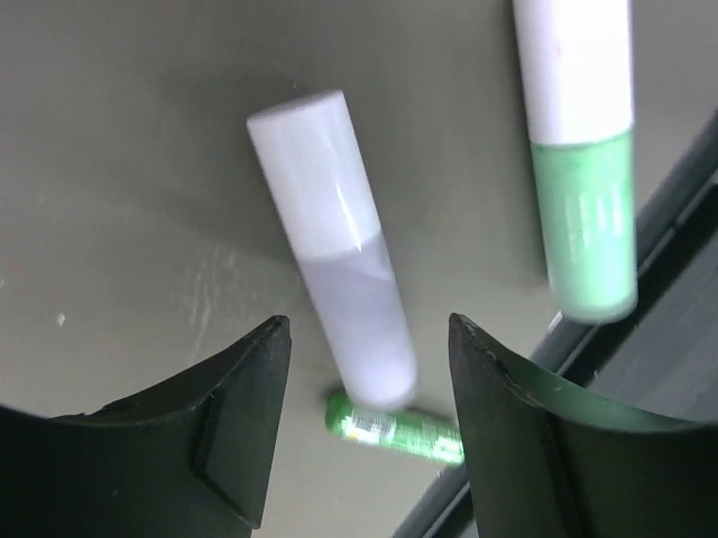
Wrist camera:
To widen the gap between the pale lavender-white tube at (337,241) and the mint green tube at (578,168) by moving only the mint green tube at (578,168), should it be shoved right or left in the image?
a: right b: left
a
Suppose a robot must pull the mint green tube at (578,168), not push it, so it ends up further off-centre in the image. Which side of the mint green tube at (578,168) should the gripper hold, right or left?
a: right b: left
a
